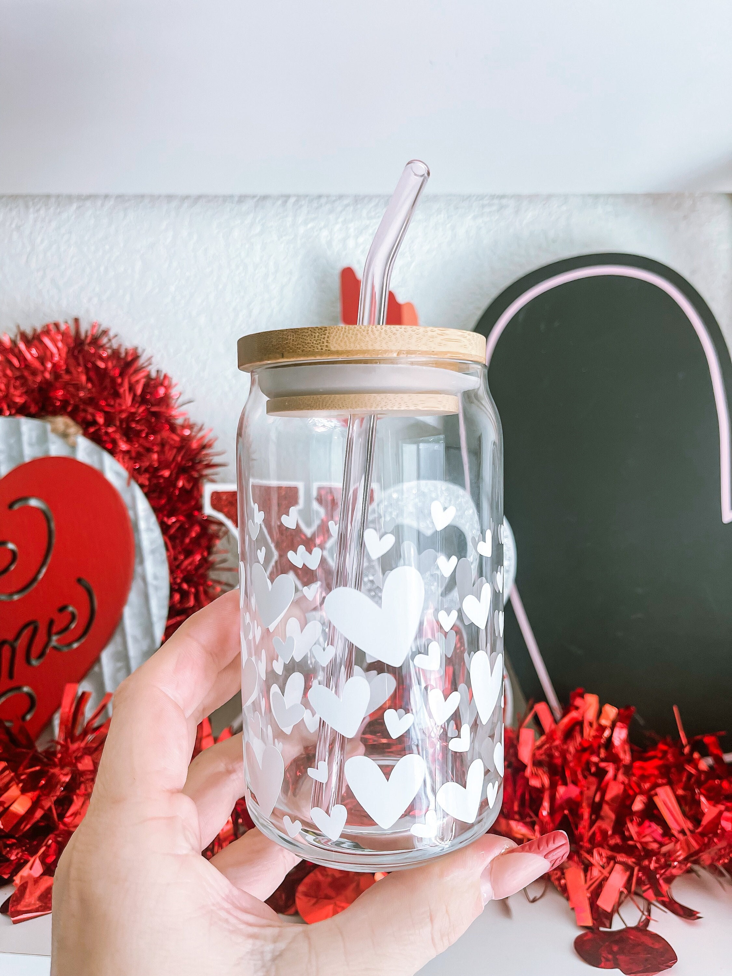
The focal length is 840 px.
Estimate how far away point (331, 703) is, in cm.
23.6
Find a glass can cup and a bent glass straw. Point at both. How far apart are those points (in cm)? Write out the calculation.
Glass can cup: pixel (370, 591), depth ≈ 23.9 cm
Bent glass straw: pixel (364, 462), depth ≈ 24.8 cm
Difference across the image ≈ 3.7 cm
Depth difference = 24.8 - 23.9 = 0.9 cm
Distance = √(difference across the image² + depth difference²) = √(3.7² + 0.9²) = 3.8 cm
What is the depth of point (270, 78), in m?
0.317
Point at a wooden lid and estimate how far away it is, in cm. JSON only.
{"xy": [358, 345], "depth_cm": 21.9}
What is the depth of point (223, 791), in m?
0.332
